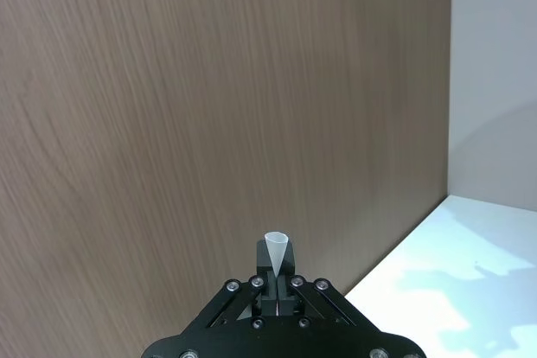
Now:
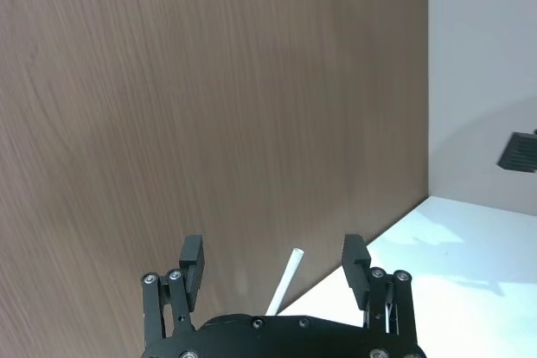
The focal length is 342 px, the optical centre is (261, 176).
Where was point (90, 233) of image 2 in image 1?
[103, 280]
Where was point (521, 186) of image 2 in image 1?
out of view
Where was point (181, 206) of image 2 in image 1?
[201, 237]
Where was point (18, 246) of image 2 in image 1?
[22, 306]
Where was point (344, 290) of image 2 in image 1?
[371, 306]
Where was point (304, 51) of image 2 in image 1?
[328, 53]
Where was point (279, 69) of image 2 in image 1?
[302, 75]
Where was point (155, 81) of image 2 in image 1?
[169, 101]
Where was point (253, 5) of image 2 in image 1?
[274, 5]
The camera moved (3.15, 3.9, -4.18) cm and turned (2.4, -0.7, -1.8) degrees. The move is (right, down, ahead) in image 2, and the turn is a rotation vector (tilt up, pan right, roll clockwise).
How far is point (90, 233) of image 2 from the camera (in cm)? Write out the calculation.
Same point in image 1: (103, 280)
Lens distortion: small
Without the rotation = (103, 280) rotated by (-2.4, 0.7, 1.8) degrees = (103, 290)
Disparity in y = 290 - 233 = 57 px
Pixels from centre = 290 - 176 = 114 px
Depth = (focal length * move down - pixels from centre * move ahead) / disparity = (342 * 3.9 - 114 * (-4.18)) / 57 = (1333.8 - (-476.52)) / 57 = 1810.32 / 57 = 31.8 cm
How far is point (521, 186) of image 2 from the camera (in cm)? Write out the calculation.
Same point in image 1: out of view, so can't triangulate
Depth by eye ~ 65.0 cm
